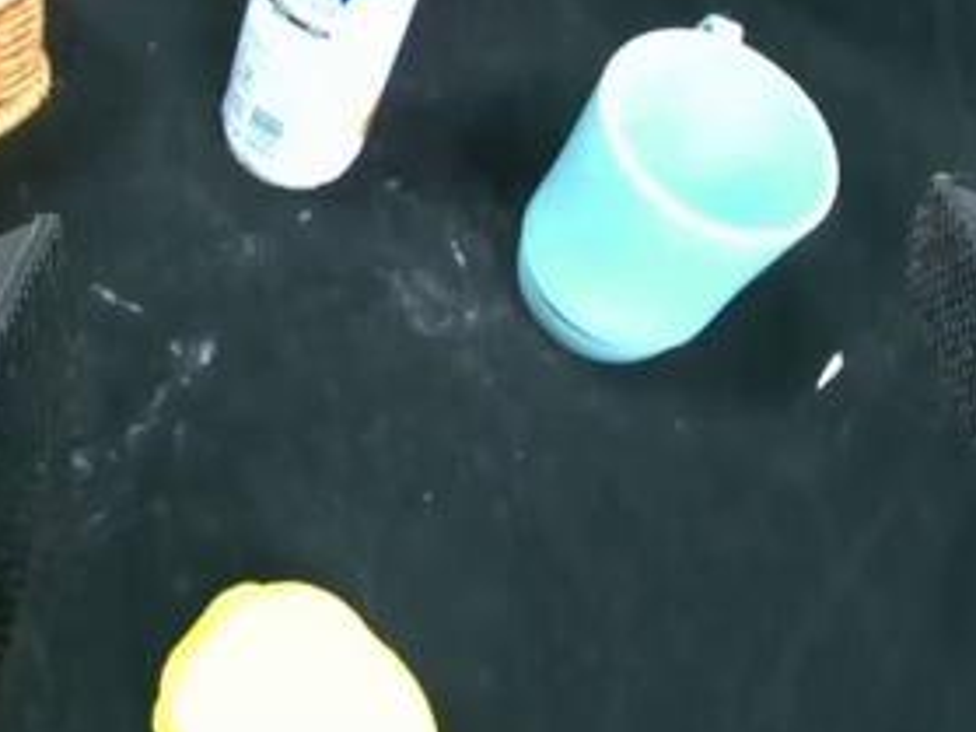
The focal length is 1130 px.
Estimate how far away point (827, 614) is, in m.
0.370
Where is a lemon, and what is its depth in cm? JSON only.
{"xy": [295, 730], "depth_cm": 25.8}
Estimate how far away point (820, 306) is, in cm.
44.2
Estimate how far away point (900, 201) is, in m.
0.488
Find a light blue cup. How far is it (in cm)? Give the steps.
Pixel: (683, 155)
Opposite edges: (538, 317), (783, 71)
Apparent size = √((783 - 538)² + (317 - 71)²) = 347 px
Real size ≈ 11.3 cm
Distance = focal length · real size / apparent size = 1130 · 11.3 / 347 = 36.8 cm
